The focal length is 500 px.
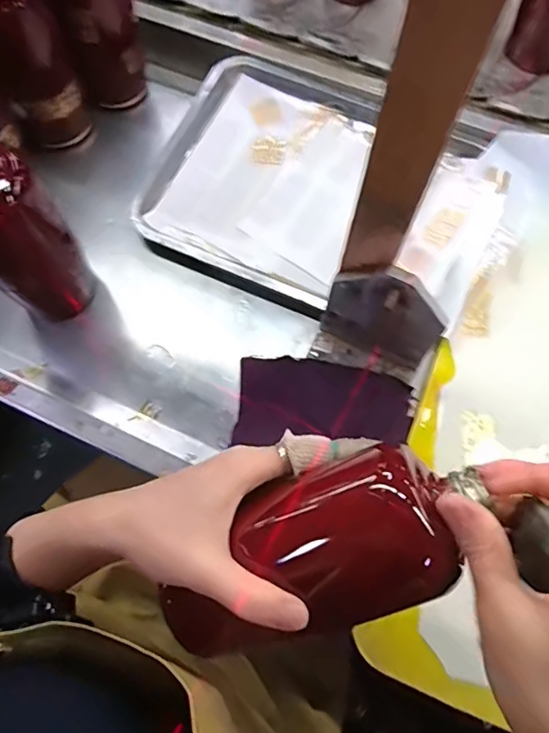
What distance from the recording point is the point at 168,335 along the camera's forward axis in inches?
19.45

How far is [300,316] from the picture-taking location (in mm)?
494

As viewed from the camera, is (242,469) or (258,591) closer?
(258,591)

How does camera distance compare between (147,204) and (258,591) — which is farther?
(147,204)

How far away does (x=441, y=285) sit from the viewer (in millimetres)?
486

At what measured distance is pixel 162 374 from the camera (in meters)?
0.48

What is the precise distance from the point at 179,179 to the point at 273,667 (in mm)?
504

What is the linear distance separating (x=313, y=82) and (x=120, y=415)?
17.06 inches

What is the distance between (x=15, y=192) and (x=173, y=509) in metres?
0.26

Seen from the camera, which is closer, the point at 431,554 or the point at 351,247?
the point at 431,554

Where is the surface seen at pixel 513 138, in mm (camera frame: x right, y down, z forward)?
(250, -239, 522)

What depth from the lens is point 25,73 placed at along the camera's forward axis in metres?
0.52

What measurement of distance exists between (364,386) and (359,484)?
0.19 m

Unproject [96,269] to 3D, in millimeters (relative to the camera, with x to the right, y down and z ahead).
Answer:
(-189, -103, 522)

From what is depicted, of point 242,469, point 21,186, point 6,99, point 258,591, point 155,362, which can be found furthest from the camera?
point 6,99

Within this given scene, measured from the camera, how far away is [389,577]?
0.26 meters

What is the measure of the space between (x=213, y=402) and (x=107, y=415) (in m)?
0.10

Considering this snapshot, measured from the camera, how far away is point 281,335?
48.8 cm

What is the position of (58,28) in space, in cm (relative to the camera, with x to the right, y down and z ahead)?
(-22.3, -34.9, 50.5)

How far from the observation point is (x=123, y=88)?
0.57 meters

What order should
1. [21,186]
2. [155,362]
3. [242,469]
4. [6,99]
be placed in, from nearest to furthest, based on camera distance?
[242,469], [21,186], [155,362], [6,99]

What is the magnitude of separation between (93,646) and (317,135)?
0.53 meters
